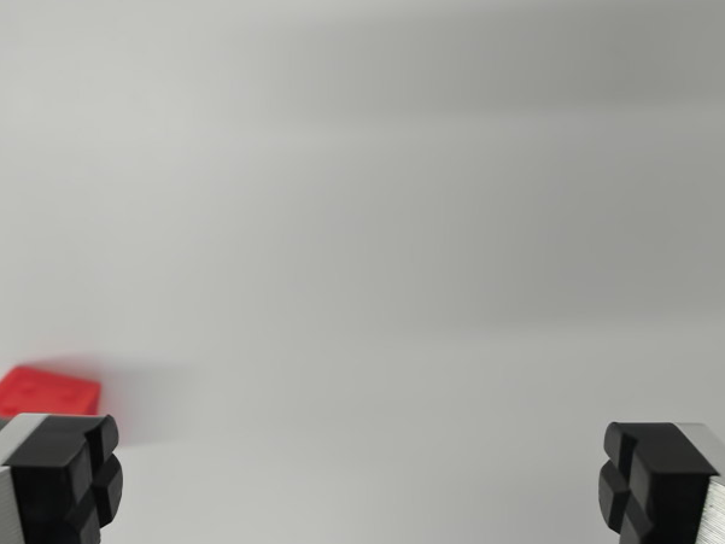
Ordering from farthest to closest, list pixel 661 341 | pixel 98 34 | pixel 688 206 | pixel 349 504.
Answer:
1. pixel 349 504
2. pixel 661 341
3. pixel 688 206
4. pixel 98 34

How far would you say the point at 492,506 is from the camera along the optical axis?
434 millimetres

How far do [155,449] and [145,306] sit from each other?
0.339ft

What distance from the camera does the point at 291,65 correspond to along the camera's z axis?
0.331 m

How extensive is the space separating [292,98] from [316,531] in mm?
299

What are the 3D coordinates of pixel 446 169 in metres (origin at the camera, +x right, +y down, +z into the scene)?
(0.049, -0.059, 0.351)

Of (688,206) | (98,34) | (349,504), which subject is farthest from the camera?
(349,504)

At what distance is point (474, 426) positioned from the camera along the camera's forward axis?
41.1 cm

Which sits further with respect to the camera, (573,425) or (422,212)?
(573,425)

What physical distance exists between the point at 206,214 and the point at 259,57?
0.305ft

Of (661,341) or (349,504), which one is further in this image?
(349,504)

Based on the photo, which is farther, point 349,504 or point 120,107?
point 349,504

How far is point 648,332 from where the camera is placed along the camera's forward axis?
0.389 meters

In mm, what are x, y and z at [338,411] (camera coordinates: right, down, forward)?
(-16, 93, 405)

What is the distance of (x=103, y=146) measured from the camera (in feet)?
1.129

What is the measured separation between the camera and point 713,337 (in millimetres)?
391

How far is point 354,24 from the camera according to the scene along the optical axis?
324 millimetres

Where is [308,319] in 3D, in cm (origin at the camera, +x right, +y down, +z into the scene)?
(-3.4, 2.9, 38.2)

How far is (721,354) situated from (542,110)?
203 mm

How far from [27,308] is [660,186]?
38.4cm

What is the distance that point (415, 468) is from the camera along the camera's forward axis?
0.422m

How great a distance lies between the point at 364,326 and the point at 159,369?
133 millimetres

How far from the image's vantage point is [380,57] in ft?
1.082
